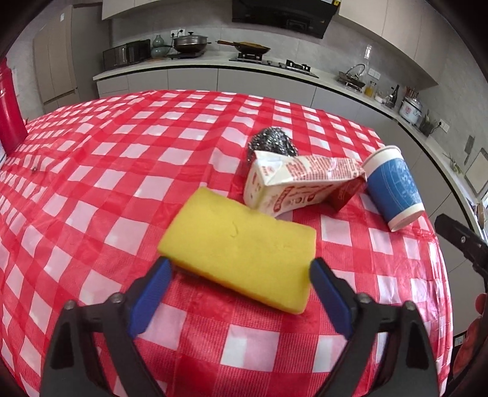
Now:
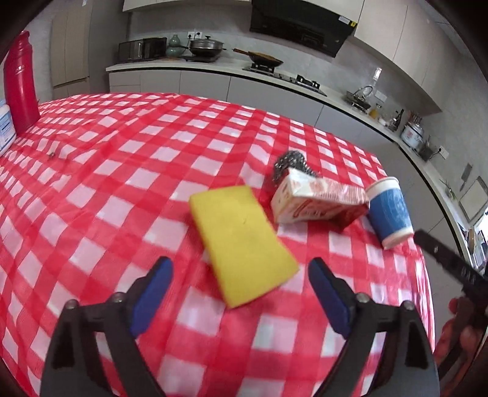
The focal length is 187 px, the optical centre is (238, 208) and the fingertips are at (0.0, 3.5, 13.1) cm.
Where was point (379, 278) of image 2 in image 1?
[388, 268]
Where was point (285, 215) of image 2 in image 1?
[263, 210]
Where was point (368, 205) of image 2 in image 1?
[364, 177]
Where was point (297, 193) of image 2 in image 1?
[271, 181]
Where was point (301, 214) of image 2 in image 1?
[283, 205]
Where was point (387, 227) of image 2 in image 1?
[393, 205]
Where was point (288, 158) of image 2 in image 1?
[261, 136]
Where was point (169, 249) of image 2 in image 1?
[129, 252]
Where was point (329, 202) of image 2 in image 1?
[317, 183]
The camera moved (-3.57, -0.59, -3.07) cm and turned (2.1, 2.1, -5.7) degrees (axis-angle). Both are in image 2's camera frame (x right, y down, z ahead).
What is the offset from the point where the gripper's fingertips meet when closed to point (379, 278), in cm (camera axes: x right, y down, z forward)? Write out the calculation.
In image 1: (388, 268)
Lens distortion: too large to triangulate
Estimated depth ≈ 17.4 cm
Right of the camera ≈ 18.0 cm
Down from the camera ≈ 8.9 cm
Offset = (right, down, depth) − fingertips = (18.0, 8.9, 17.4) − (0.0, 3.5, 13.1) = (18.0, 5.4, 4.3) cm
Is that point where the fingertips would close? no
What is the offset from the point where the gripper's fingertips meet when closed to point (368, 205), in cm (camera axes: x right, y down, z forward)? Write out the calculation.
In image 1: (364, 177)
Lens distortion: too large to triangulate
Estimated depth ≈ 17.8 cm
Right of the camera ≈ 15.0 cm
Down from the camera ≈ -0.4 cm
Offset = (right, down, depth) − fingertips = (15.0, -0.4, 17.8) − (0.0, 3.5, 13.1) = (15.0, -3.9, 4.7) cm
Is that point where the fingertips would close? no
